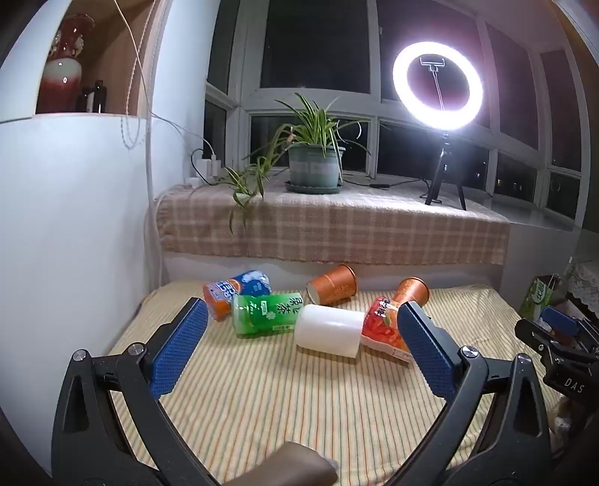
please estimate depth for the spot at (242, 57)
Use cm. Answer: 90.5 centimeters
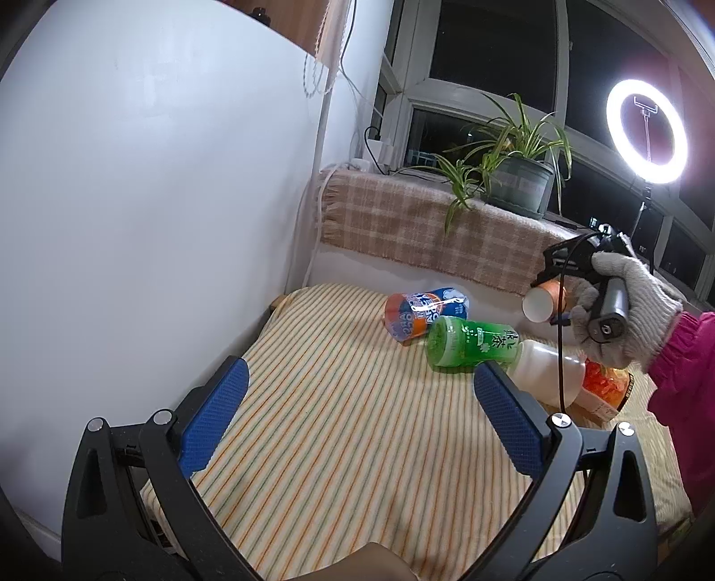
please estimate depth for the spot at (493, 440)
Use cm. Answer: 22.9 centimeters
